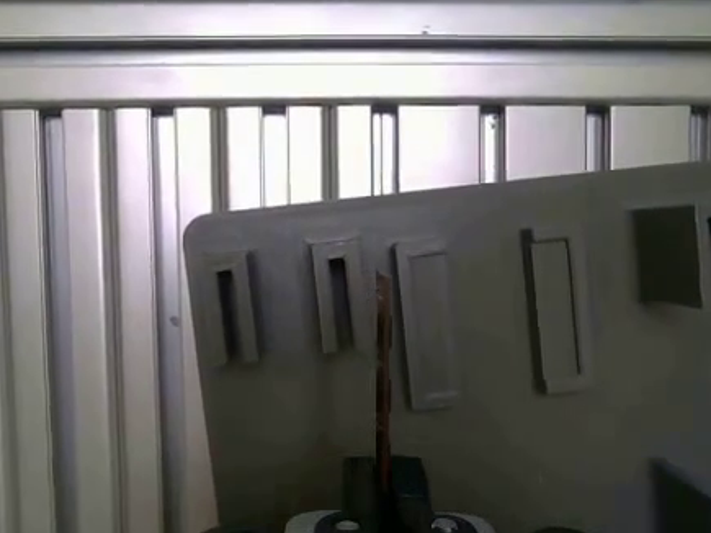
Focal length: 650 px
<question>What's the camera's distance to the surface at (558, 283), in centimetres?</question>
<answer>I'd say 22.8 cm.</answer>
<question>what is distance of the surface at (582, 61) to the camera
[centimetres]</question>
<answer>Approximately 24.2 cm.</answer>
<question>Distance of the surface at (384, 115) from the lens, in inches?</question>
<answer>Maybe 9.3 in.</answer>
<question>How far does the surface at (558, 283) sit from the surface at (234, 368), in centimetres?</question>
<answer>I get 11.7 cm.</answer>
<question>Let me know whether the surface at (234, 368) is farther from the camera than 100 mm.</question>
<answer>yes</answer>
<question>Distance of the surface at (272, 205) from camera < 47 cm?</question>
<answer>yes</answer>
